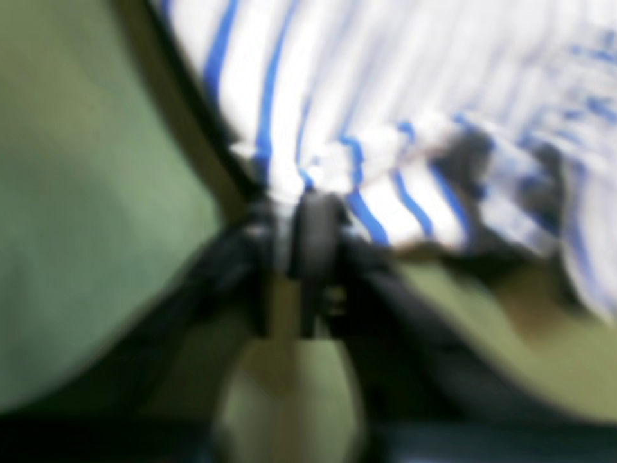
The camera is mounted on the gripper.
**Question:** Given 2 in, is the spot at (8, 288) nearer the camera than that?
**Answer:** Nope

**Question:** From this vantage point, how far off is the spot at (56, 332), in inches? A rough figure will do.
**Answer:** 4 in

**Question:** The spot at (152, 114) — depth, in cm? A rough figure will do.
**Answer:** 12 cm

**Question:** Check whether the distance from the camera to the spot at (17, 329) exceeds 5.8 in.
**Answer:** Nope

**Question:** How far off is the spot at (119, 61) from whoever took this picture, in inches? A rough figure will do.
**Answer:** 5 in

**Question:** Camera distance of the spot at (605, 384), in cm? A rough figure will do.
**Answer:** 17 cm

